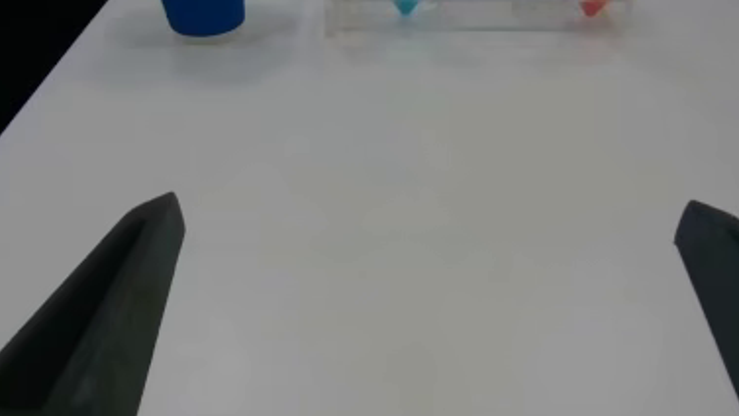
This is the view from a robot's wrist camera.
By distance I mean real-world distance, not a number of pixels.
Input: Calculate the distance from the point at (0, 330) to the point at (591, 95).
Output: approx 0.376m
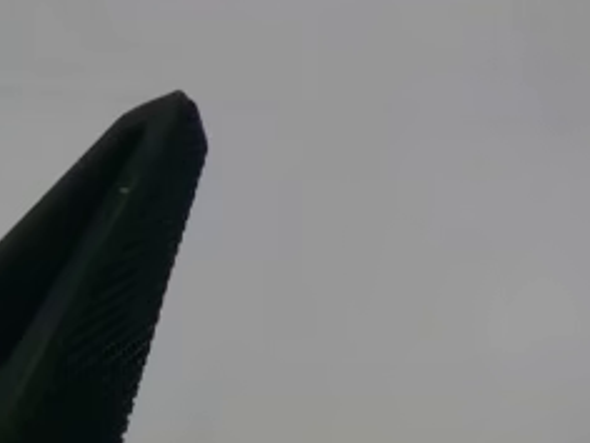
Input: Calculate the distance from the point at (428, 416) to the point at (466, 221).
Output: approx 0.080m
